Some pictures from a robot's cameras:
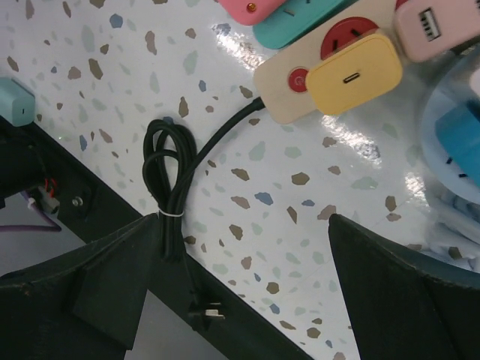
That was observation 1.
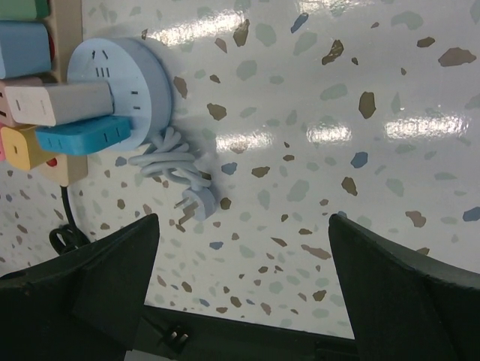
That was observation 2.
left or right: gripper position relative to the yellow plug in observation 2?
right
